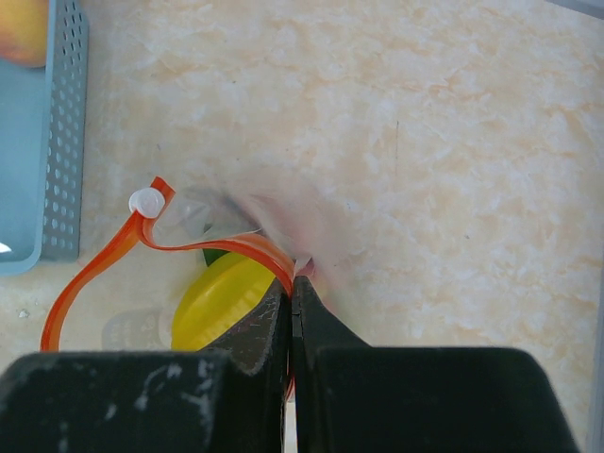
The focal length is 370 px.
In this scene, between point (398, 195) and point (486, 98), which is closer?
point (398, 195)

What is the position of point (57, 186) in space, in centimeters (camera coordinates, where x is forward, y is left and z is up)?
(31.5, 21.0, 3.7)

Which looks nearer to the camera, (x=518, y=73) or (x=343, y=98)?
(x=343, y=98)

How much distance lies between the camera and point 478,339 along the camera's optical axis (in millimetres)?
395

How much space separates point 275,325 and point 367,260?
313 millimetres

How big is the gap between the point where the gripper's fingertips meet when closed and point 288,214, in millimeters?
247

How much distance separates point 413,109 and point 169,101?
27.8 centimetres

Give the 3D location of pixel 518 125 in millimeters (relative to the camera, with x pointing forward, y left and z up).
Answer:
(447, -264, 128)

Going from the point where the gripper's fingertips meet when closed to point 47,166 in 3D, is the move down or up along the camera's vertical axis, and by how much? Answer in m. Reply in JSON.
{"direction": "up", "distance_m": 0.072}

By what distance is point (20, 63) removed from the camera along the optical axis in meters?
0.35

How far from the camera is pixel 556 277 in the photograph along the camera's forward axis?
41.8 cm

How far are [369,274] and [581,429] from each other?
0.928ft

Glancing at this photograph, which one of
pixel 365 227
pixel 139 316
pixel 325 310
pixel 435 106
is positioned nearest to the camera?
pixel 325 310

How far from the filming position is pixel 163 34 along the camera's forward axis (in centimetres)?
41.2

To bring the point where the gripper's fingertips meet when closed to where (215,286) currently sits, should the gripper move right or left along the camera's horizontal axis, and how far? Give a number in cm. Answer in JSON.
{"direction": "left", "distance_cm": 6.1}

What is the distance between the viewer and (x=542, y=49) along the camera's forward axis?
1.546 ft

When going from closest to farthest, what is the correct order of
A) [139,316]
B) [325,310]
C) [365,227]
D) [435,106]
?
1. [325,310]
2. [139,316]
3. [365,227]
4. [435,106]

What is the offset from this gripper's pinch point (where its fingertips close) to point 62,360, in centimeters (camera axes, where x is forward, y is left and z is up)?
(-11.6, 1.8, 0.8)

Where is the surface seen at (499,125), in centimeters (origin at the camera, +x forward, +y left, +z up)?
(44.3, -23.9, 12.7)

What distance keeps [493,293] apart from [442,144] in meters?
0.18

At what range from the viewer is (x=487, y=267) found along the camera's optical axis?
0.41 meters

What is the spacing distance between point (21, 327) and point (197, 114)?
0.27 meters

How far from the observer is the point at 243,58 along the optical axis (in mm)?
418

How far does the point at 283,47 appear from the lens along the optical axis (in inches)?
16.81

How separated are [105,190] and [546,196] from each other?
496 millimetres

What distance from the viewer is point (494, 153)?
0.44 m
